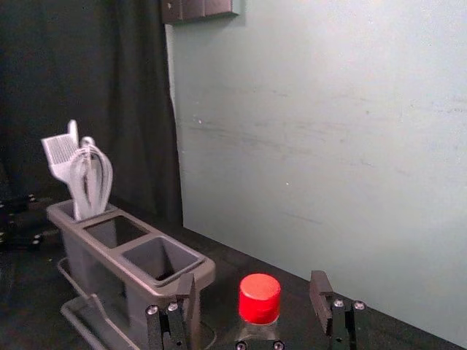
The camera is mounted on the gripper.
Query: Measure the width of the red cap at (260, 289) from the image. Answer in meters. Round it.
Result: Somewhere near 0.03 meters.
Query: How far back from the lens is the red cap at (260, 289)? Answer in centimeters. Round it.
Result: The camera is 20 centimeters from the red cap at (260, 289).
